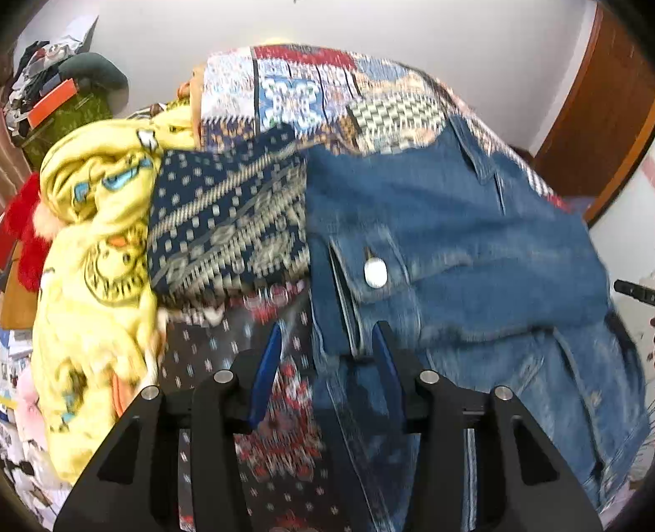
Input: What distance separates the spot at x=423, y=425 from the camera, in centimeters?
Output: About 6.1 cm.
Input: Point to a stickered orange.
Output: Not in frame.
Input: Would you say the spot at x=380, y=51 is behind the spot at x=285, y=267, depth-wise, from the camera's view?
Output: Yes.
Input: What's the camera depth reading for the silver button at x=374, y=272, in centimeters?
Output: About 18.2 cm.
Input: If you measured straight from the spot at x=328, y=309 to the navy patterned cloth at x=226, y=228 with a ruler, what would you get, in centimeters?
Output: About 13.7 cm.
